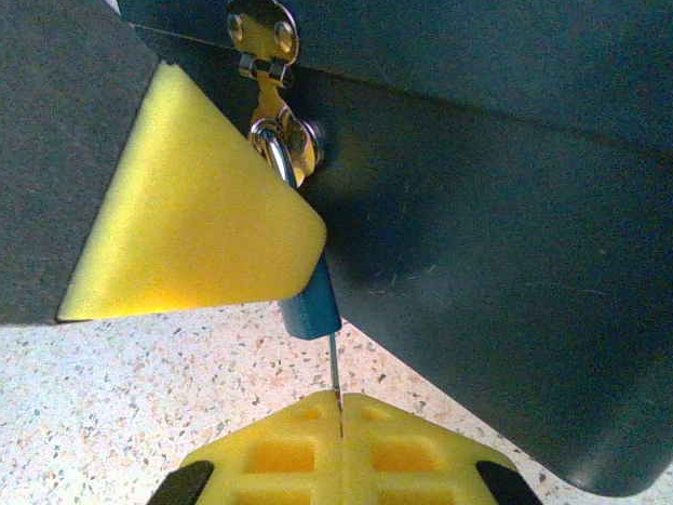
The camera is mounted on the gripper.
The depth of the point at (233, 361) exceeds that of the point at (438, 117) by 11.1 centimeters.
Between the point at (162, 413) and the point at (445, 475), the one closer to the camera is the point at (445, 475).
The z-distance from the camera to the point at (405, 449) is 7.2 centimeters.
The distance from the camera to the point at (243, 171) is 6.1 centimeters.
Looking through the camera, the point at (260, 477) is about 6.0 centimeters away.
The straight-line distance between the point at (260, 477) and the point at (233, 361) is 13.0 centimeters.
